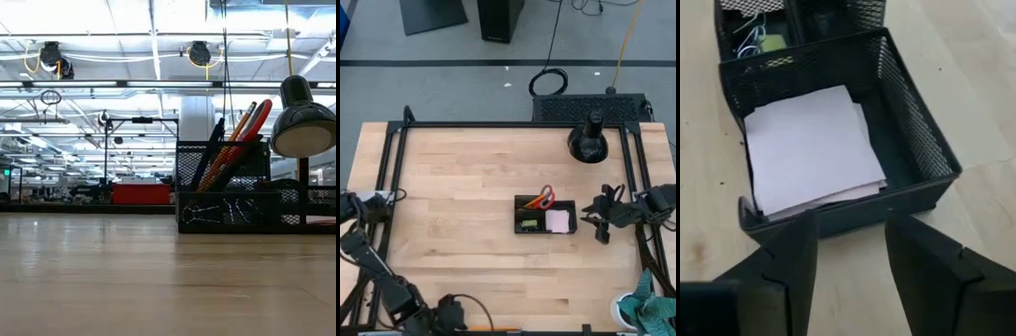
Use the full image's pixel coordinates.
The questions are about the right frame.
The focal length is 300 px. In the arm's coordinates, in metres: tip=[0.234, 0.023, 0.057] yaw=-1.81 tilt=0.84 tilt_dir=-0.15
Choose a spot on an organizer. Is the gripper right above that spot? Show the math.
Organizer: at (913, 121)
Where the gripper would land: (851, 259)
Error right in the picture ≈ 0.038 m
Error up in the picture ≈ 0.071 m
Picture right, in the arm's axes = (cos(yaw), sin(yaw)) = (cos(-1.81), sin(-1.81)) = (-0.237, -0.972)
Picture up, in the arm's axes = (-sin(yaw), cos(yaw)) = (0.972, -0.237)
Move = error right × picture right + error up × picture up = 0.038 × (-0.237, -0.972) + 0.071 × (0.972, -0.237) = (0.060, -0.054) m
Target = tip + move = (0.234, 0.023) + (0.060, -0.054) = (0.294, -0.031) m
Length of the move = √(0.060² + (-0.054)²) = 0.081 m
Lined up (within 0.02 m)? 0.081 ≥ 0.02, so no
